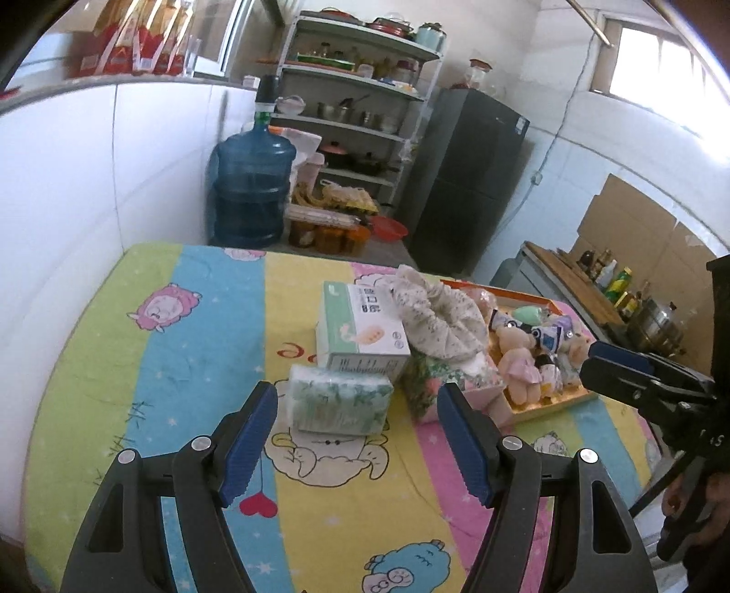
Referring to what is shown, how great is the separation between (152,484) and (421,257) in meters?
2.23

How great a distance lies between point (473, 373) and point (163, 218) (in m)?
0.61

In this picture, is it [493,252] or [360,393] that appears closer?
[360,393]

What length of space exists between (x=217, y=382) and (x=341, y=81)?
2138 millimetres

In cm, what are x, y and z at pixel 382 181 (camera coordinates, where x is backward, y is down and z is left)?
(-188.4, -95.0, -16.2)

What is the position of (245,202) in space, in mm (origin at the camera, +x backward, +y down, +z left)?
(-822, -362, 378)

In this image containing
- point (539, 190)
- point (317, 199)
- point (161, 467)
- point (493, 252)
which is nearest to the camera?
point (161, 467)

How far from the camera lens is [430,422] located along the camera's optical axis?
0.25 meters

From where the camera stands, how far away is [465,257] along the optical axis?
226.4 centimetres

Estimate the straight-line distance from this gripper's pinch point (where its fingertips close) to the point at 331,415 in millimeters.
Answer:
87

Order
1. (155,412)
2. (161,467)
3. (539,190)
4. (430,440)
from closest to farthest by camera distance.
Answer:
1. (161,467)
2. (155,412)
3. (430,440)
4. (539,190)

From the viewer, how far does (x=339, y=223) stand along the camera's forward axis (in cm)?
96.7

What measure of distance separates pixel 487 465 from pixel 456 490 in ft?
0.60

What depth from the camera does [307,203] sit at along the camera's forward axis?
50.08 inches

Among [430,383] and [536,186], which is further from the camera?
[536,186]

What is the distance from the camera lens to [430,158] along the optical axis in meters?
1.79

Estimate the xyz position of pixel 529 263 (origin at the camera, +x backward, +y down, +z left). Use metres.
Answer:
(-1.201, -0.243, -0.838)

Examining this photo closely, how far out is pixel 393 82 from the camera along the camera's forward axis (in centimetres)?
145.2

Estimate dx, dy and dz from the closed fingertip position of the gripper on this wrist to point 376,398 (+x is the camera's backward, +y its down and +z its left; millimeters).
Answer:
(-73, 29, -12)

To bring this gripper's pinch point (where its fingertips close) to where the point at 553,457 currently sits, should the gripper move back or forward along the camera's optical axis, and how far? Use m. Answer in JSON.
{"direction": "back", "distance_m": 0.063}

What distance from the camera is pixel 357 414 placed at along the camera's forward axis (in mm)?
206

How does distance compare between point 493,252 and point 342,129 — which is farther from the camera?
point 493,252

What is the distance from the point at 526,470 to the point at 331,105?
2.28m

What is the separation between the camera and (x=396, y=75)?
1.53 metres

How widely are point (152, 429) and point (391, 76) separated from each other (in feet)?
7.63

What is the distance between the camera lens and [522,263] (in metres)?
1.25

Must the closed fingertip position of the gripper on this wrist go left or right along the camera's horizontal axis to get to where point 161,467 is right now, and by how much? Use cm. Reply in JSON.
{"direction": "left", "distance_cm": 6.1}
